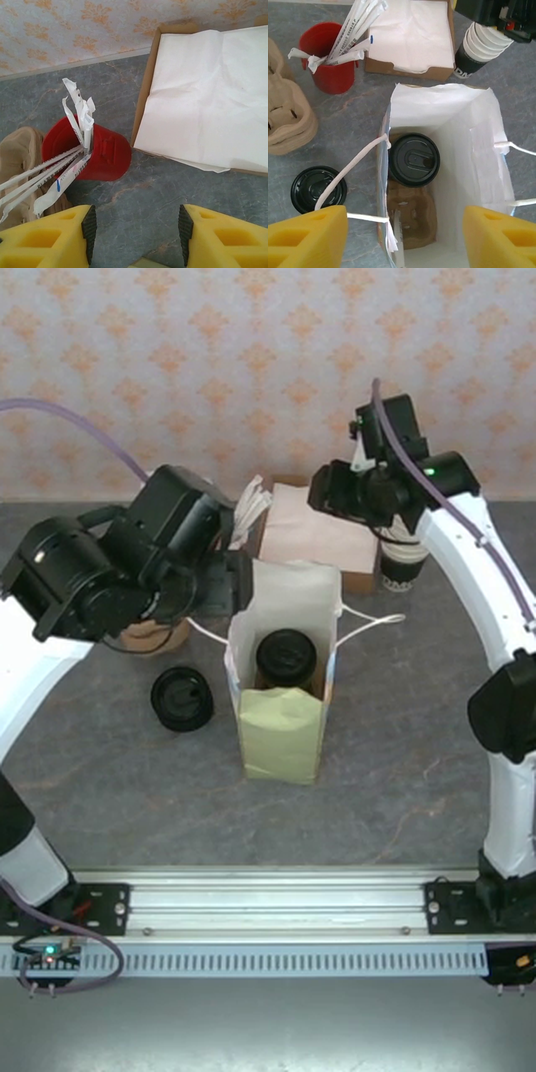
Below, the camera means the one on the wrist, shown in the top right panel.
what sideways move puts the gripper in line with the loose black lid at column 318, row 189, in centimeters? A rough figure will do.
Left 15 cm
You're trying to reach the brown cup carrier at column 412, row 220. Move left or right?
Right
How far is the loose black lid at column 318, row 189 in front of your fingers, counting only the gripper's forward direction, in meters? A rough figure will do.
About 0.24 m
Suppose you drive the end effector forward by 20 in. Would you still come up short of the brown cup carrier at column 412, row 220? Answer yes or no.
No
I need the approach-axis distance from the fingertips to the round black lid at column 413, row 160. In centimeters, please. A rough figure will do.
About 23 cm
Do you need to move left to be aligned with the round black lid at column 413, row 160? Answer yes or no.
No
